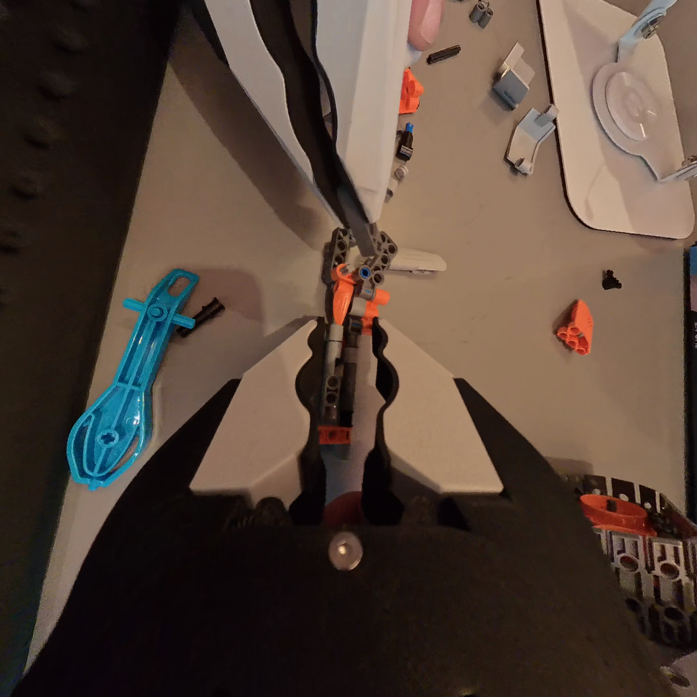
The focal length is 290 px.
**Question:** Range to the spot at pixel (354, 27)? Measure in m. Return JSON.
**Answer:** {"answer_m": 0.075}

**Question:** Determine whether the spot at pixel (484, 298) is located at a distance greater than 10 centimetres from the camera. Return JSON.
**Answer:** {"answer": true}

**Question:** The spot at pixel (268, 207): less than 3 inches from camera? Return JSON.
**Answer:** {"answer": false}

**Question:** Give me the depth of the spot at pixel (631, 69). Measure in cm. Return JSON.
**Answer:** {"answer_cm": 27.2}

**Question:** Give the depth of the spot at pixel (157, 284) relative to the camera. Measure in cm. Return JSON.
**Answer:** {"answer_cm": 12.8}

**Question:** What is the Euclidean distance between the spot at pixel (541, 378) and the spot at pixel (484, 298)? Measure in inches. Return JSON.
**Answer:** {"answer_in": 2.8}

